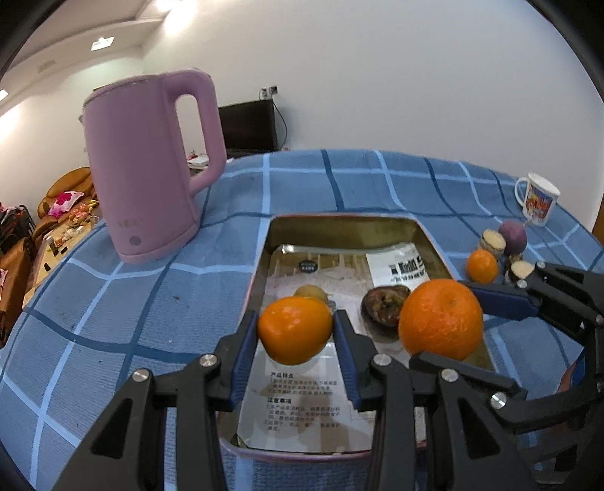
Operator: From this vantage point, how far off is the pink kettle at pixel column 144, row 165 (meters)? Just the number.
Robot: 0.202
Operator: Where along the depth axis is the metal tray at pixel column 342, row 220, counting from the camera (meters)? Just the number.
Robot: 0.222
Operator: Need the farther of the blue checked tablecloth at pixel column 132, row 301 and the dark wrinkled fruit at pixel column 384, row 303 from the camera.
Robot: blue checked tablecloth
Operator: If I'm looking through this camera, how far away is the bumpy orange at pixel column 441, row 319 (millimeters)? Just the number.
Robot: 85
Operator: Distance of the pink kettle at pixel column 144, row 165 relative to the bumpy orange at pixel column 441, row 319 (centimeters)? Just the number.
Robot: 29.2
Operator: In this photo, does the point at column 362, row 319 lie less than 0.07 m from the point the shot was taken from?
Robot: no
